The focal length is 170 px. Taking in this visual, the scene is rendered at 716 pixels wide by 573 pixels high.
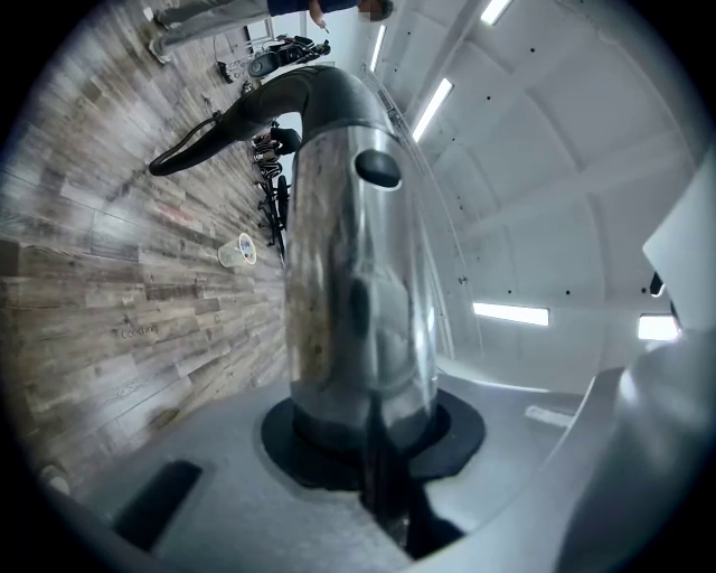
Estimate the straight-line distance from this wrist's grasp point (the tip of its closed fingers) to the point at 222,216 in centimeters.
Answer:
190.3

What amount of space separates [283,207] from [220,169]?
1118mm

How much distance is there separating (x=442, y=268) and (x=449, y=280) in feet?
1.004

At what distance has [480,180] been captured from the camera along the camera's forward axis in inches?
91.23

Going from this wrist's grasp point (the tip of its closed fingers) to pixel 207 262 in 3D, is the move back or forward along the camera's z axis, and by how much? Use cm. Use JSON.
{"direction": "forward", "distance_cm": 88.4}

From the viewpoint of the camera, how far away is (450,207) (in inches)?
129.44

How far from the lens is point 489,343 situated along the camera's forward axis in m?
2.873

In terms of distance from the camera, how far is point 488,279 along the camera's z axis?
2860 millimetres

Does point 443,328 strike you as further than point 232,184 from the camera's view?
Yes

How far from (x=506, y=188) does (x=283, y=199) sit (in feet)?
11.952

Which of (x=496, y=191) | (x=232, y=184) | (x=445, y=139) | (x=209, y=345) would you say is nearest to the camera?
(x=209, y=345)

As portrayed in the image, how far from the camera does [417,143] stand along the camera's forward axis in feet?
7.707

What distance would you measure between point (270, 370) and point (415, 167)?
14.528 feet

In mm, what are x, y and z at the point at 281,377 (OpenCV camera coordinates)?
(-914, 1071, 1666)

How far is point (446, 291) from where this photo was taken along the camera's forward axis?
3366 millimetres

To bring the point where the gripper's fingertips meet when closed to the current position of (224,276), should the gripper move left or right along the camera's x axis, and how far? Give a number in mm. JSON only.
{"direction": "left", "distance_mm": 1153}

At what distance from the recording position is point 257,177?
2439 mm

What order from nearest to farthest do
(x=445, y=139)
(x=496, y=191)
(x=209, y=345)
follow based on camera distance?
(x=209, y=345)
(x=496, y=191)
(x=445, y=139)

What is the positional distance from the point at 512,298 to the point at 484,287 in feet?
2.147

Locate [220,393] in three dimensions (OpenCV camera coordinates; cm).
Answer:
(-88.1, 68.9, 76.0)

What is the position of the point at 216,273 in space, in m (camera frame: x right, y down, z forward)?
(-1.142, -0.076, 1.087)

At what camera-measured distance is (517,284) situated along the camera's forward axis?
7.375 feet

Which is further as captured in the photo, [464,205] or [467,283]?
[464,205]

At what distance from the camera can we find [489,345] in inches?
113.33

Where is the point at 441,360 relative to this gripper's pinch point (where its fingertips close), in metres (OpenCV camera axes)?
(1.637, 1.564, 3.044)

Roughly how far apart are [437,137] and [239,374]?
4673 millimetres

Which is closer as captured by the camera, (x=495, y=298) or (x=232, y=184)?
(x=232, y=184)
